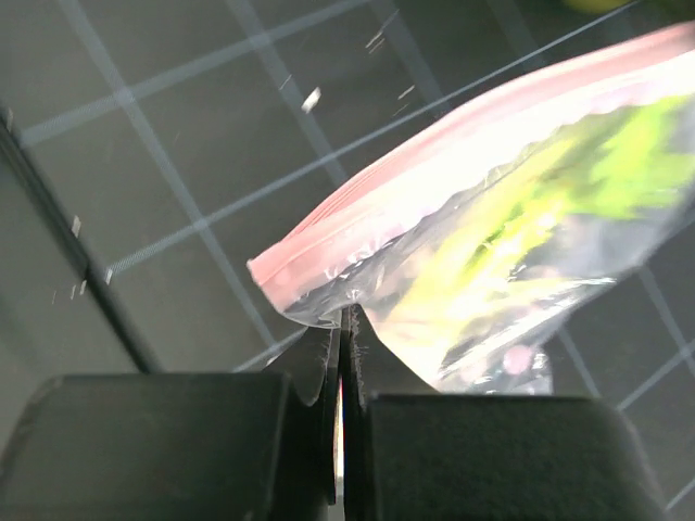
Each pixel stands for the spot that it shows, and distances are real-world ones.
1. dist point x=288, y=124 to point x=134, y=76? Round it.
Looks like 11 centimeters.
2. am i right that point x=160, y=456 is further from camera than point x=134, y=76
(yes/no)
No.
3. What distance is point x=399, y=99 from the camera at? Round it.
That's 35 centimeters.
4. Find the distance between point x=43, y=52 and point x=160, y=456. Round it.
Around 36 centimeters.
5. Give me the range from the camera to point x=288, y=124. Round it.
32 centimeters from the camera.
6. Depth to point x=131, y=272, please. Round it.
Close to 29 centimeters.
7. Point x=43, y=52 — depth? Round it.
Looks like 29 centimeters.
